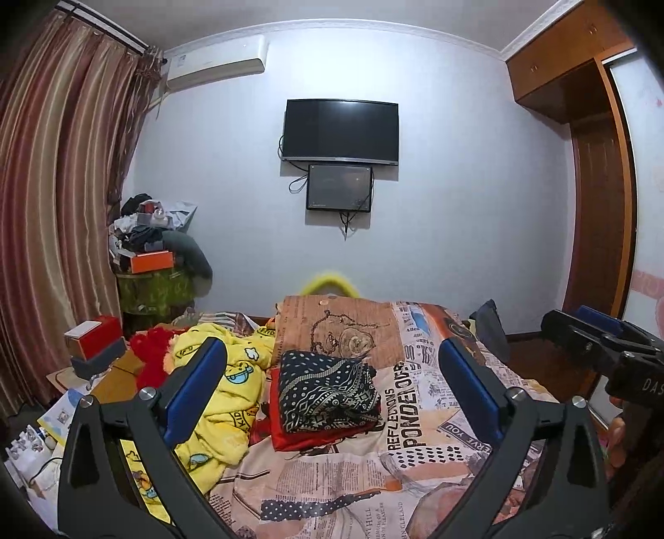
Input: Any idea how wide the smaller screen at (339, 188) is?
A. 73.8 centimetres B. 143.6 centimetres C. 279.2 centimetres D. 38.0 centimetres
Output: D. 38.0 centimetres
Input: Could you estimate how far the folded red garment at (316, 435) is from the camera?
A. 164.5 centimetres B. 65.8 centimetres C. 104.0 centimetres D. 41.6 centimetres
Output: D. 41.6 centimetres
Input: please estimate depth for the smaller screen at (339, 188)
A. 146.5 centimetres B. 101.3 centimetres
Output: A. 146.5 centimetres
